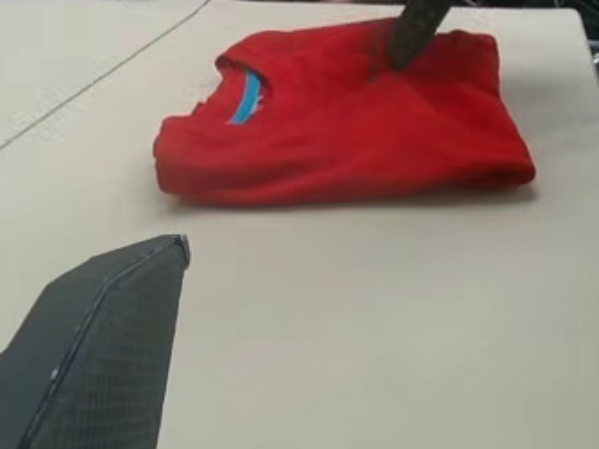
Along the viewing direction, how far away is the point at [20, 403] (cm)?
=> The point at [20, 403] sits about 6 centimeters away.
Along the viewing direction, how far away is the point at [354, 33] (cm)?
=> The point at [354, 33] sits about 51 centimeters away.
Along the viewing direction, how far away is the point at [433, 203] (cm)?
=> The point at [433, 203] sits about 36 centimeters away.
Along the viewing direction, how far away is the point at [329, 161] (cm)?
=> The point at [329, 161] sits about 39 centimeters away.
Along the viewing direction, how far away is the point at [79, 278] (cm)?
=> The point at [79, 278] sits about 8 centimeters away.
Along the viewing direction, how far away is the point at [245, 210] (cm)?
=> The point at [245, 210] sits about 37 centimeters away.
